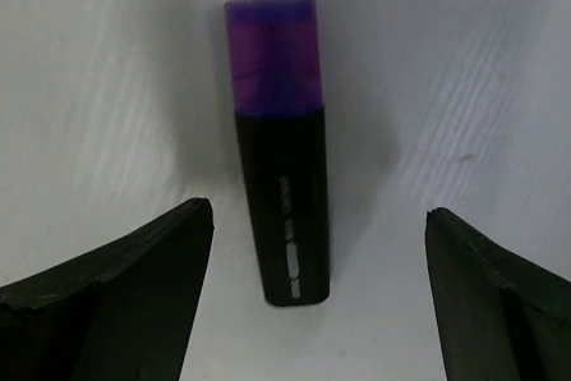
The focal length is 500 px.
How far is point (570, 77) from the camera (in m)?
0.166
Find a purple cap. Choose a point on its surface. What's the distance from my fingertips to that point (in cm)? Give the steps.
Where the fingertips would meet: pixel (315, 214), depth: about 14.9 cm
Purple cap: pixel (272, 31), depth: about 13.9 cm
Forward = object depth - fingertip depth = 13.9 - 14.9 = -1.0 cm
Right of the fingertips: about -1.1 cm
Down from the fingertips: about -5.2 cm
Distance = sqrt(forward^2 + right^2 + down^2) = sqrt((-1.0)^2 + (-1.1)^2 + (-5.2)^2) = 5.4 cm
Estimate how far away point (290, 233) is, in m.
0.164
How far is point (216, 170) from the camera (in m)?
0.168
